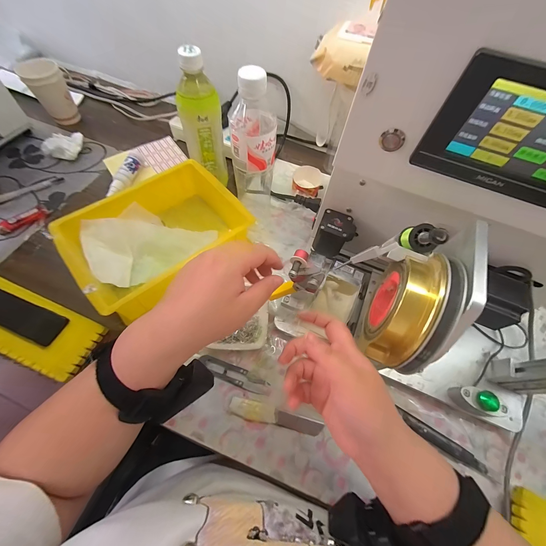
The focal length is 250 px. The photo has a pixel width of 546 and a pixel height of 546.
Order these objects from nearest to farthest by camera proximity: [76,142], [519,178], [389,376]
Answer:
[519,178]
[389,376]
[76,142]

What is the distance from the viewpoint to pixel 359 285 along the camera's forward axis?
1.184ft

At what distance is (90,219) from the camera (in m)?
0.382

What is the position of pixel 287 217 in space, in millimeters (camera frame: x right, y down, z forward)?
(27, -105, 480)

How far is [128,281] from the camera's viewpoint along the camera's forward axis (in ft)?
1.274

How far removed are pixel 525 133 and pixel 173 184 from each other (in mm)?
444

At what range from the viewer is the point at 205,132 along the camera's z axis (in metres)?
0.390

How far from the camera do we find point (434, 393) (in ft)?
1.111

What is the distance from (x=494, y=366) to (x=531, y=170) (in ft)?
0.887

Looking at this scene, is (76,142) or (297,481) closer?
(297,481)

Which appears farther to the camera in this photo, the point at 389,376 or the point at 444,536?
the point at 389,376

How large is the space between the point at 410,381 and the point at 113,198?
509 mm

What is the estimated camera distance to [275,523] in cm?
21.2

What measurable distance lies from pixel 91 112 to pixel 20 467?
28.04 inches

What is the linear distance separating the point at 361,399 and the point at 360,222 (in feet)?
0.859

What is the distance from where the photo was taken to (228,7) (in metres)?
0.474

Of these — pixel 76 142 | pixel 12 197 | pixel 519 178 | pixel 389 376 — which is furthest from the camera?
pixel 76 142

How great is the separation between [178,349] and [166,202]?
0.335m

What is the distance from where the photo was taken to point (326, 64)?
1.219ft

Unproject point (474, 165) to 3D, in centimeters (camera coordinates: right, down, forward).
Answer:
(17.2, -9.1, 21.5)

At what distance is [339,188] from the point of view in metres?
0.339

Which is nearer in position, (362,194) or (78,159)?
(362,194)

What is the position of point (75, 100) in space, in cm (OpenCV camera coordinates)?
(-45.8, -40.1, 58.6)
